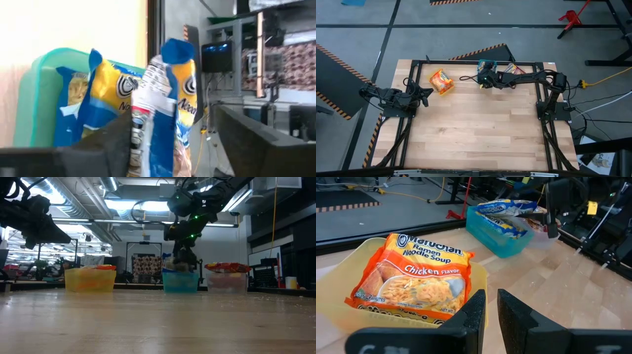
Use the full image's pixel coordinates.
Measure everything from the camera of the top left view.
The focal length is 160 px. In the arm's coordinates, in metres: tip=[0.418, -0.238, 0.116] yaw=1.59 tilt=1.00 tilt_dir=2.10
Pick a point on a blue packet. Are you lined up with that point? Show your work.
Blue packet: at (165, 84)
Going straight down, the gripper lands at: (173, 115)
Gap right in the picture ≈ -0.013 m
Gap up in the picture ≈ 0.020 m
Picture right, in the arm's axes = (cos(yaw), sin(yaw)) = (cos(1.59), sin(1.59)) = (-0.019, 1.000)
Picture up, in the arm's axes = (-sin(yaw), cos(yaw)) = (-1.000, -0.019)
Move = gap right · picture right + gap up · picture up = -0.013 · (-0.019, 1.000) + 0.020 · (-1.000, -0.019) = (-0.020, -0.013) m
Goal = tip + move = (0.418, -0.238) + (-0.020, -0.013) = (0.398, -0.251) m
Length of the move = √((-0.020)² + (-0.013)²) = 0.024 m
Lined up (within 0.02 m)? 0.024 ≥ 0.02, so no
